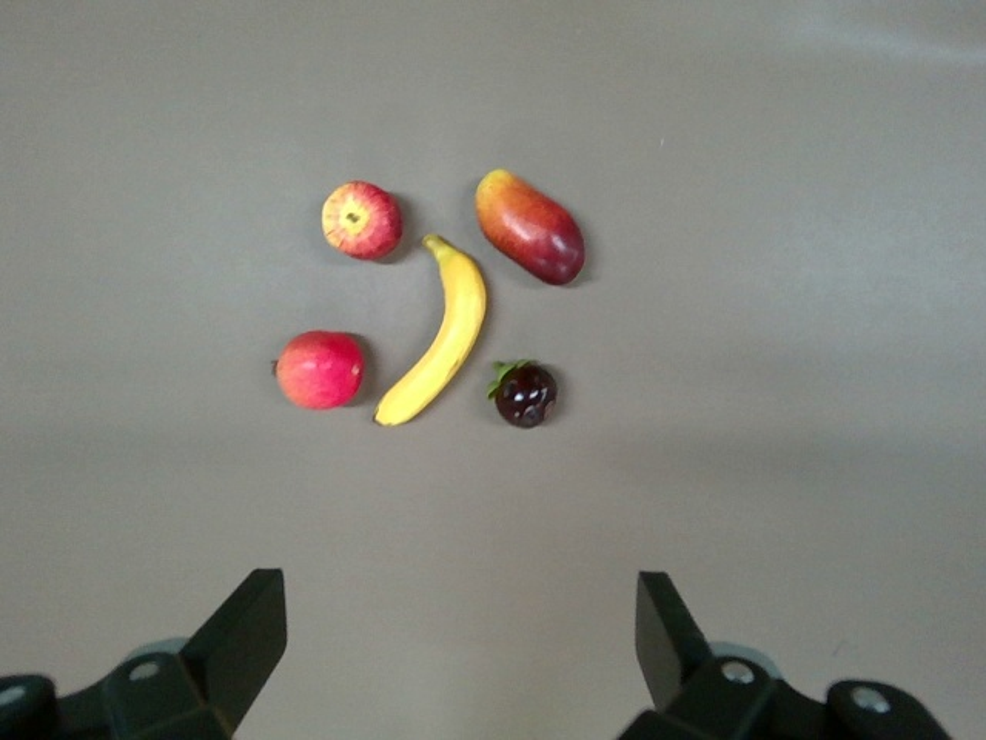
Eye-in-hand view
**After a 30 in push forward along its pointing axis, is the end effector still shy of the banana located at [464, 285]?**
No

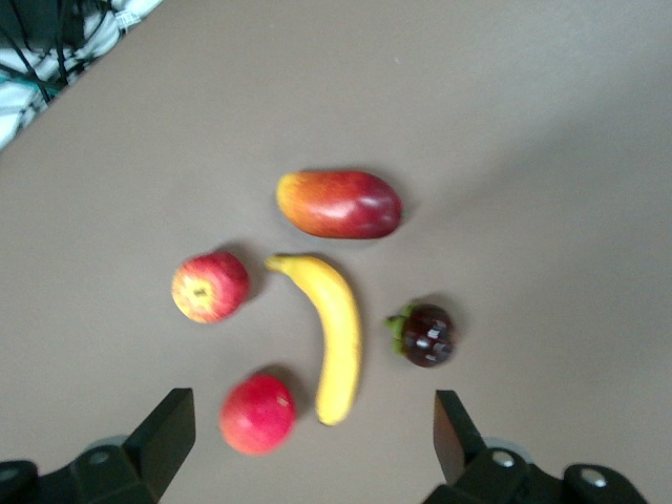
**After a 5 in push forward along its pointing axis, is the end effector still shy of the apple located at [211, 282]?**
Yes

